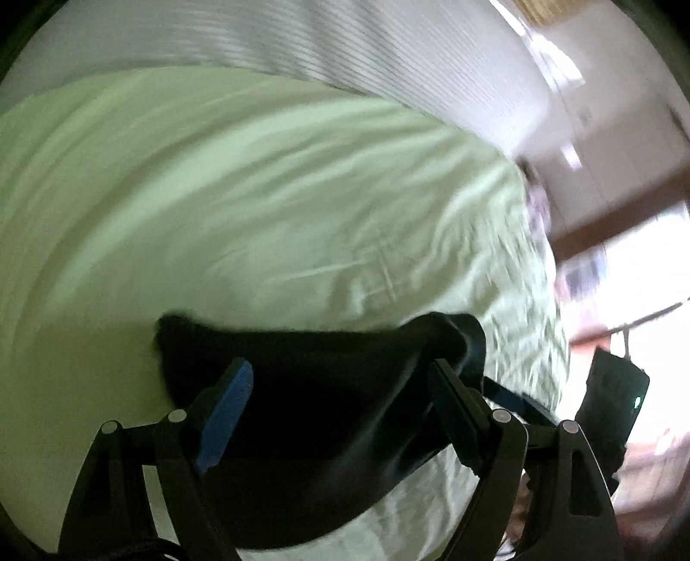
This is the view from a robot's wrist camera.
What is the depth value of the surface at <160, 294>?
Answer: 0.173 metres.
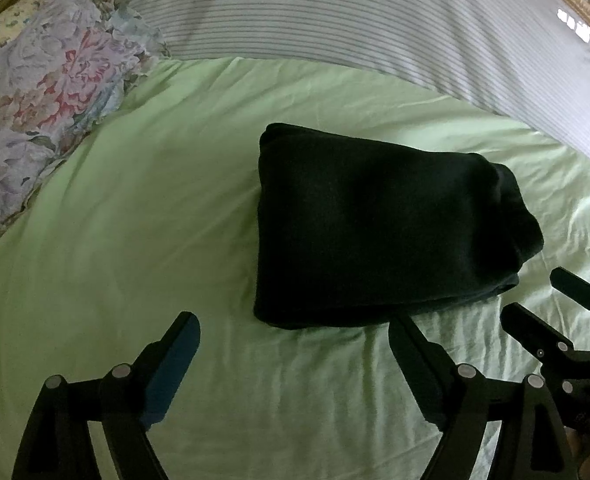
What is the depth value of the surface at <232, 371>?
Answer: 0.162 metres.
